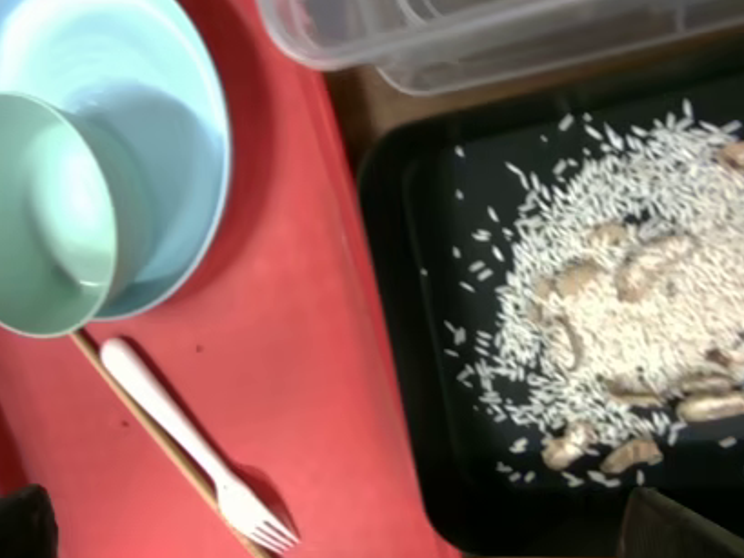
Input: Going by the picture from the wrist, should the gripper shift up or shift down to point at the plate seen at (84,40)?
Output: up
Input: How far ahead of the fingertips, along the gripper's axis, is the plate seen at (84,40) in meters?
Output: 0.26 m
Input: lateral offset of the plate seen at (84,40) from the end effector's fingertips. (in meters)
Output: left 0.13 m
